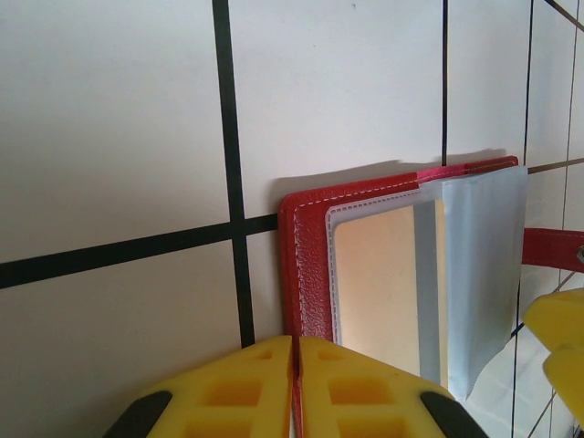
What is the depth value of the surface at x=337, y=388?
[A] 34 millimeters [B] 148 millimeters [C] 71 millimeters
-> C
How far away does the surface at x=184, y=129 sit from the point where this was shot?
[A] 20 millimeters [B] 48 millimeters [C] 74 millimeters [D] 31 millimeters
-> C
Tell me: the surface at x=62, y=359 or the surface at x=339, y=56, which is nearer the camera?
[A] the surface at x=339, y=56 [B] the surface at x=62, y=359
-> B
